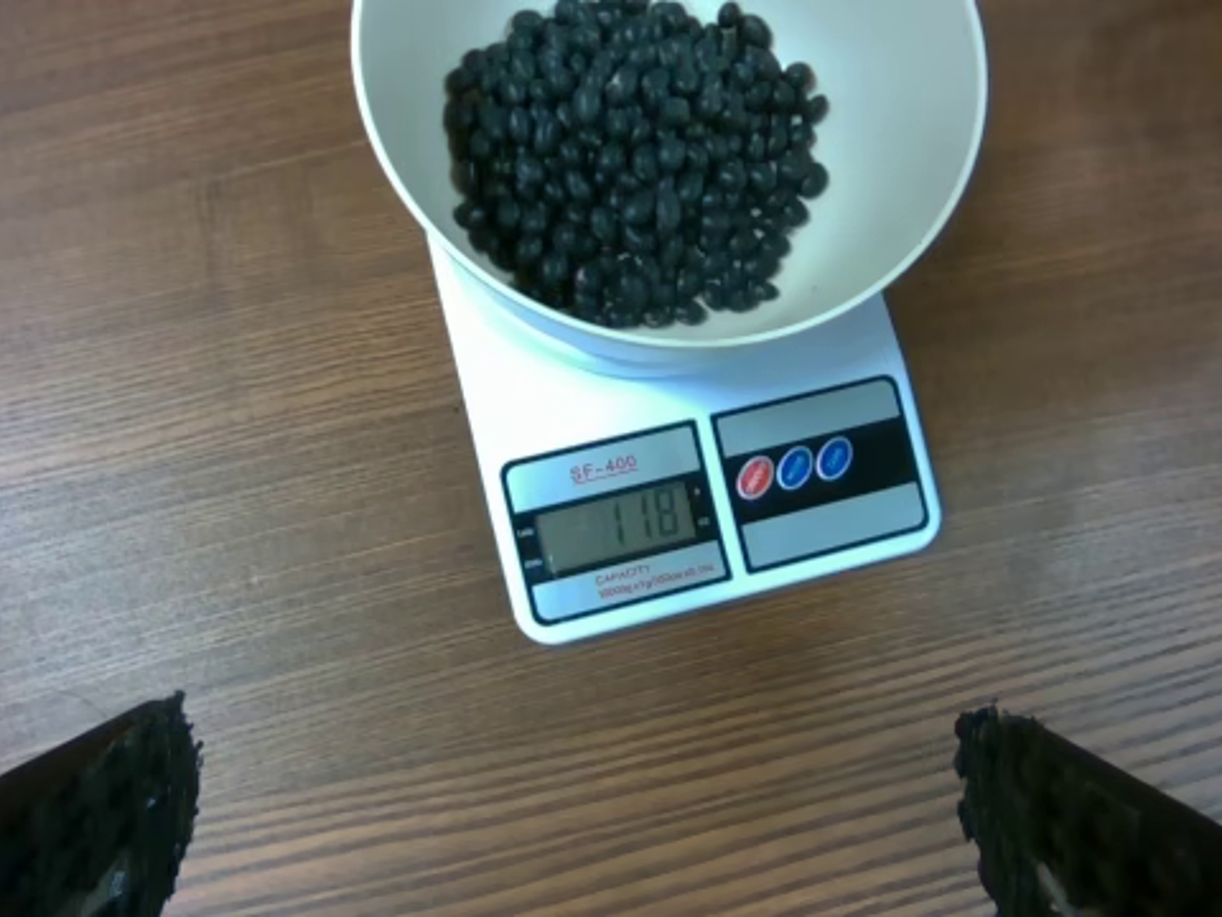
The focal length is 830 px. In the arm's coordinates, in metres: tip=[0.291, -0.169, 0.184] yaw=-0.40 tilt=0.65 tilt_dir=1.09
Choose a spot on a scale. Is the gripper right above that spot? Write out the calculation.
Scale: pixel (701, 487)
Where the gripper would land: (563, 668)
Gap right in the image ≈ 0.045 m
Gap up in the image ≈ 0.060 m
Image right, in the arm's axes = (cos(yaw), sin(yaw)) = (cos(-0.40), sin(-0.40)) = (0.921, -0.389)
Image up, in the arm's axes = (-sin(yaw), cos(yaw)) = (0.389, 0.921)
Move = gap right · image right + gap up · image up = 0.045 · (0.921, -0.389) + 0.060 · (0.389, 0.921) = (0.065, 0.038) m
Target = tip + move = (0.291, -0.169) + (0.065, 0.038) = (0.356, -0.131) m
Distance to move = √(0.065² + 0.038²) = 0.075 m
Lined up (within 0.02 m)? 0.075 ≥ 0.02, so no
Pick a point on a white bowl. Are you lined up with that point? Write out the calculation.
White bowl: pixel (892, 52)
Where the gripper would land: (563, 668)
Gap right in the image ≈ 0.097 m
Gap up in the image ≈ 0.187 m
Image right, in the arm's axes = (cos(yaw), sin(yaw)) = (cos(-0.40), sin(-0.40)) = (0.921, -0.389)
Image up, in the arm's axes = (-sin(yaw), cos(yaw)) = (0.389, 0.921)
Move = gap right · image right + gap up · image up = 0.097 · (0.921, -0.389) + 0.187 · (0.389, 0.921) = (0.162, 0.134) m
Target = tip + move = (0.291, -0.169) + (0.162, 0.134) = (0.453, -0.035) m
Distance to move = √(0.162² + 0.134²) = 0.210 m
Lined up (within 0.02 m)? 0.210 ≥ 0.02, so no
